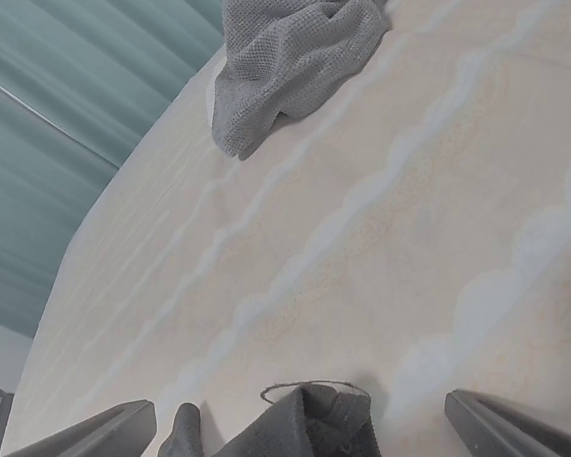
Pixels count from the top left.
In three-dimensional space, how far apart are the point at (196, 404) and the point at (311, 165)? No need to be exact.
15 cm
Need the farther of the point at (49, 236) and the point at (90, 296) from the camera.
the point at (49, 236)
Are the camera and the point at (311, 165) separated by more than 40 cm?
no
What's the camera depth reading for the point at (403, 199)? No need to be exact.
13 cm
How far from the camera would you say the point at (567, 104) is? No need to be exact.
9 cm
Find the distance between the point at (34, 250) and the camera. No need to be exact.
164 cm
